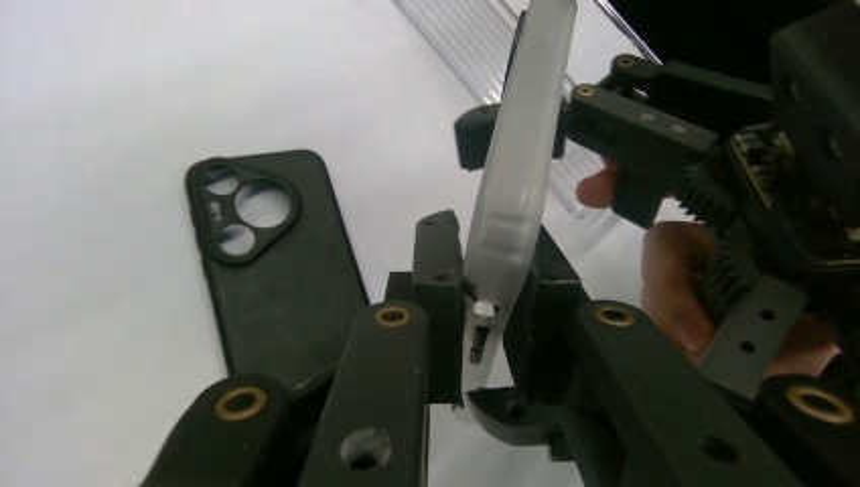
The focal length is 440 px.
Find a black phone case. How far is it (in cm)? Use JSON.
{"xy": [289, 293], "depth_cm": 23.0}
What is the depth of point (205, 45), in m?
0.277
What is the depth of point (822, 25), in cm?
10.8
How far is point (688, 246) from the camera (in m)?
0.172
